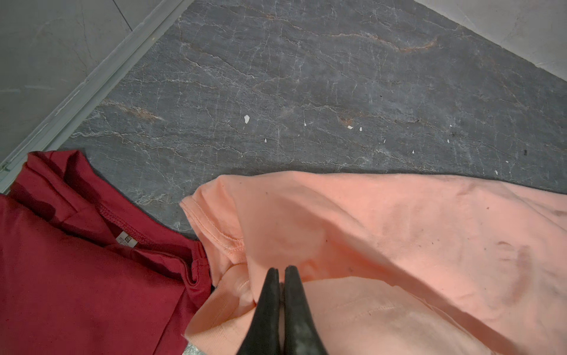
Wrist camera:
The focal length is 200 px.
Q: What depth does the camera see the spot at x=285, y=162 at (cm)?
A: It's about 22.8 centimeters away.
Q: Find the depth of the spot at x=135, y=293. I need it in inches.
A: 6.1 inches from the camera.
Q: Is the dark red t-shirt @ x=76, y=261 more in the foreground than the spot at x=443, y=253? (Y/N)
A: Y
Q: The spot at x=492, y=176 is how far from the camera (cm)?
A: Approximately 26.1 centimeters.
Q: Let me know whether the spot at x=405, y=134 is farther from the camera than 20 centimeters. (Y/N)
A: Y
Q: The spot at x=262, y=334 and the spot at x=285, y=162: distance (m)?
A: Around 0.177 meters, point to point.
